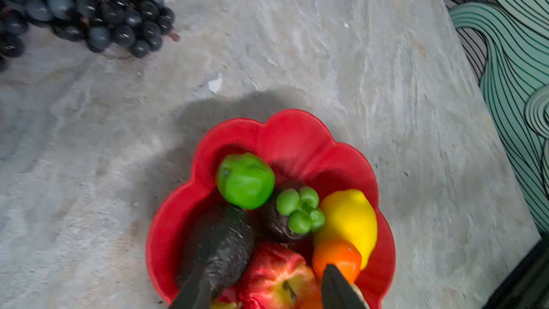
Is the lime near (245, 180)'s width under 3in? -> Yes.
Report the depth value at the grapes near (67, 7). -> Roughly 8.3in.
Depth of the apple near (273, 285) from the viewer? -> That's 8.4in.
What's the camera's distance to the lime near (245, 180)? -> The depth is 9.0in.
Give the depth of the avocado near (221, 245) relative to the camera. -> About 8.2in.
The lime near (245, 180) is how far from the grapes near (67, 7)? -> roughly 7.7in
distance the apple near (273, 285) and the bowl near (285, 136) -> Roughly 5.3in in a straight line.
